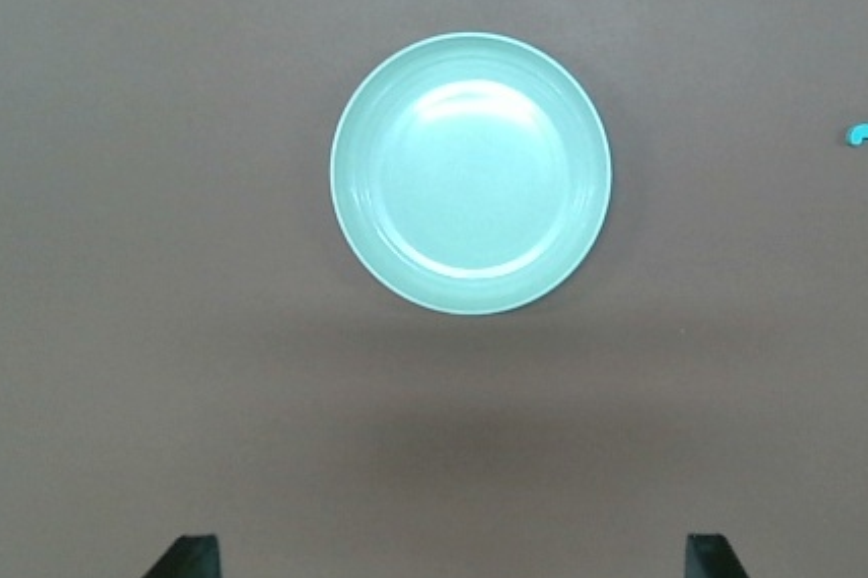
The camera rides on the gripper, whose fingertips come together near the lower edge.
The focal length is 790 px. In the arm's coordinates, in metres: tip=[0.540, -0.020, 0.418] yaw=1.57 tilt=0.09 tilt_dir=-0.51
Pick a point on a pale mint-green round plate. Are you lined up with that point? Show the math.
Pale mint-green round plate: at (469, 145)
Spot straight below the gripper: (515, 245)
Gap right in the picture: about -0.032 m
Gap up in the picture: about 0.074 m
Picture right, in the arm's axes = (cos(yaw), sin(yaw)) = (cos(1.57), sin(1.57)) = (0.001, 1.000)
Picture up, in the arm's axes = (-sin(yaw), cos(yaw)) = (-1.000, 0.001)
Move = gap right * picture right + gap up * picture up = -0.032 * (0.001, 1.000) + 0.074 * (-1.000, 0.001) = (-0.074, -0.032) m
Target = tip + move = (0.540, -0.020) + (-0.074, -0.032) = (0.466, -0.052) m
Distance to move = sqrt((-0.074)^2 + (-0.032)^2) = 0.081 m
Lined up (within 0.02 m)? 0.081 >= 0.02, so no
